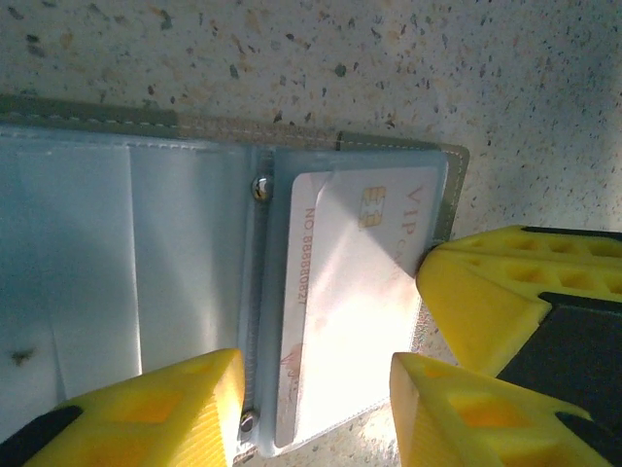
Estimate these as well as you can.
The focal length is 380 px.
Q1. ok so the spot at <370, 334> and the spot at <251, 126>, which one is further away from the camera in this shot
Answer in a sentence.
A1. The spot at <370, 334> sits farther back.

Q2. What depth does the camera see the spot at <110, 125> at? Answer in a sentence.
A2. The spot at <110, 125> sits about 77 millimetres away.

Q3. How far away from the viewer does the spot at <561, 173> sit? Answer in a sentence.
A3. The spot at <561, 173> sits about 186 millimetres away.

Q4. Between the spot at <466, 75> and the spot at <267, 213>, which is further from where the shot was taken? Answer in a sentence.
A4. The spot at <466, 75> lies farther out.

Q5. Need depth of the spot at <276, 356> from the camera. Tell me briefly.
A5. 106 millimetres from the camera.

